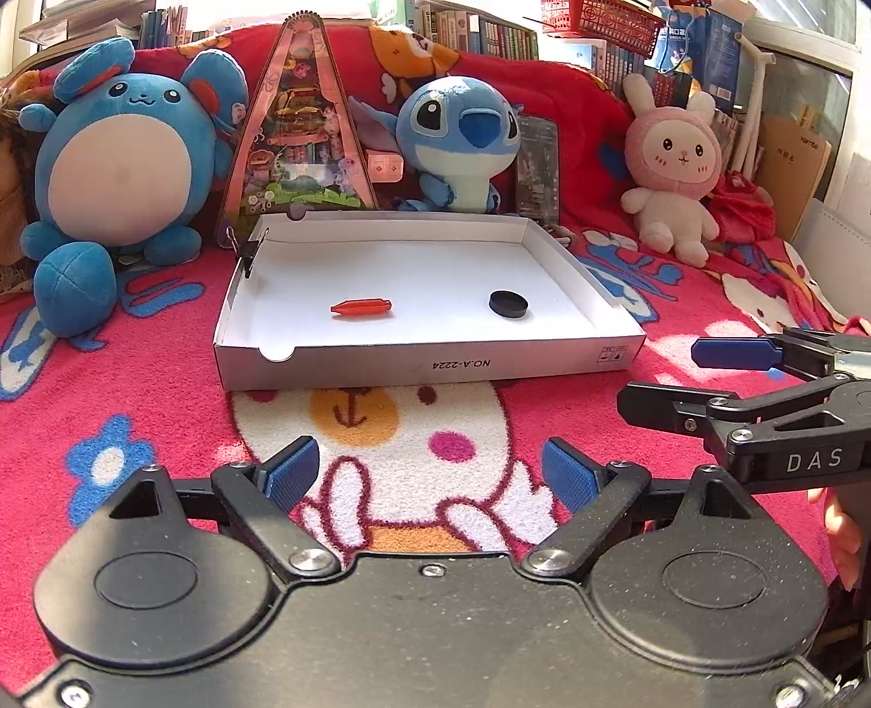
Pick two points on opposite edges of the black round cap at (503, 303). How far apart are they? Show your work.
Real span ≈ 3.3 cm
Edge pixels: (489, 300), (527, 308)
Span in the image = √((527 - 489)² + (308 - 300)²) = 39 px
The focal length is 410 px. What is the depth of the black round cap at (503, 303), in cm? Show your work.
Depth = focal length × real span / span in the image = 410 × 3.3 / 39 = 34.7 cm
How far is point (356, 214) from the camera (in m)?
0.403
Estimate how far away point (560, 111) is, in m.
0.509
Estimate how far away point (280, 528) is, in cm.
6.8
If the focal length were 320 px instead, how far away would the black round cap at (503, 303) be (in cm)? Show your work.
Depth = focal length × real span / span in the image = 320 × 3.3 / 39 = 27.1 cm
